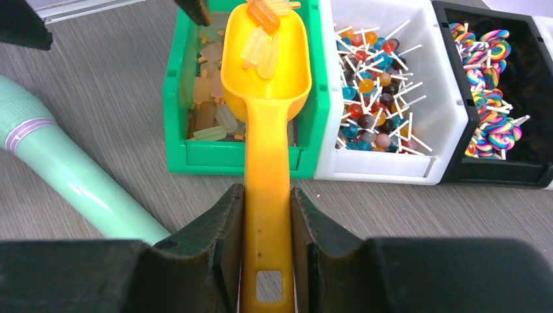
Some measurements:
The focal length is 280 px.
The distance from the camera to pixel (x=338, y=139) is 25.4 centimeters.
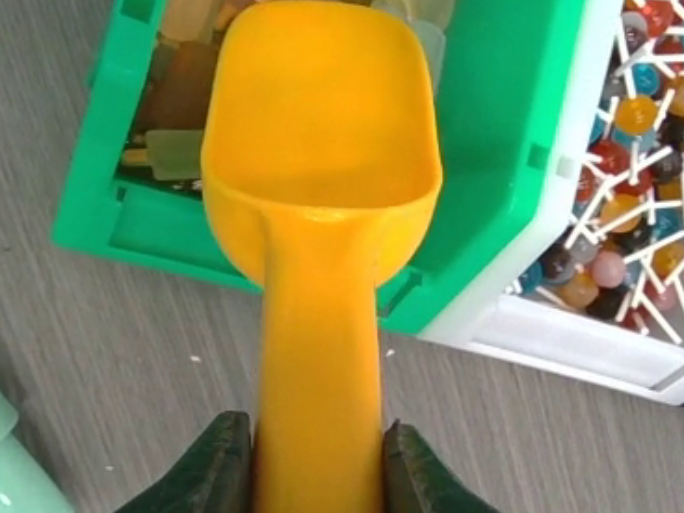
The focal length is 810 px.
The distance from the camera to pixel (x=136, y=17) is 19.0 centimeters.
